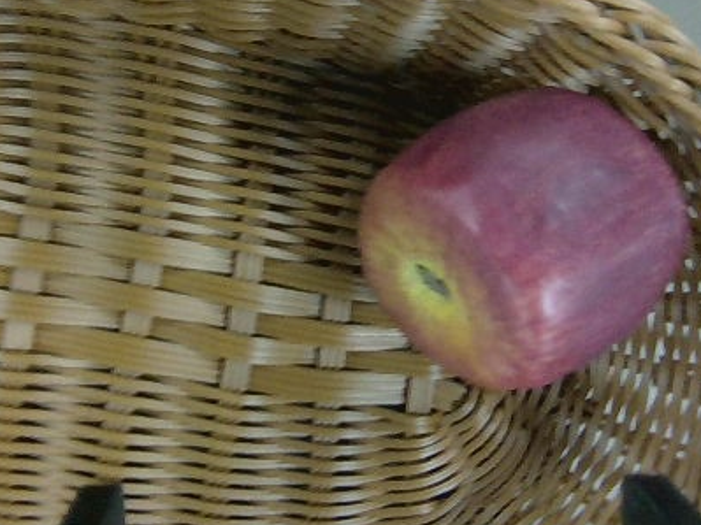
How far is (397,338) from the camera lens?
27.1cm

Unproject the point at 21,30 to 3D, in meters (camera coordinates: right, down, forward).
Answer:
(-0.097, -0.068, 0.232)

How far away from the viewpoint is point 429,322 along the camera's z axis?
23.1cm

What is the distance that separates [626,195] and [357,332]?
0.098 meters

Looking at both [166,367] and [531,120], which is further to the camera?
[166,367]

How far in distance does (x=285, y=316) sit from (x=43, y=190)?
0.084 m

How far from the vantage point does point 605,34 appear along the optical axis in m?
0.211

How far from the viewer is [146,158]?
245 mm

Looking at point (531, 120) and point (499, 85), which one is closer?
point (531, 120)

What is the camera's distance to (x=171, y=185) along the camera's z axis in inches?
9.74

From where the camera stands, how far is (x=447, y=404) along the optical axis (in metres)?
0.281

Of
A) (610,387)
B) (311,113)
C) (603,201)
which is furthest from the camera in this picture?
(610,387)

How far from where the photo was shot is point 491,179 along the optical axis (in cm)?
21.0

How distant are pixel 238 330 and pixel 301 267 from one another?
28 millimetres

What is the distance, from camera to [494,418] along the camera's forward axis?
289mm

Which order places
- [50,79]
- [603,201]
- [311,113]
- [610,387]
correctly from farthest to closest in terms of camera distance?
[610,387] → [311,113] → [50,79] → [603,201]

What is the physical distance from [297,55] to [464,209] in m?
0.079

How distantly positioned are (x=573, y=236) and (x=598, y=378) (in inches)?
3.84

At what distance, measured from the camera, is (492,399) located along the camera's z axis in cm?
28.5

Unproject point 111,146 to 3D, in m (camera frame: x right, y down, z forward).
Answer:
(-0.072, -0.035, 0.242)

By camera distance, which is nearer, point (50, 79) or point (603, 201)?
point (603, 201)

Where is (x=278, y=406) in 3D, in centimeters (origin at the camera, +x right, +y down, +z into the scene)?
(-2.3, 4.6, 26.7)
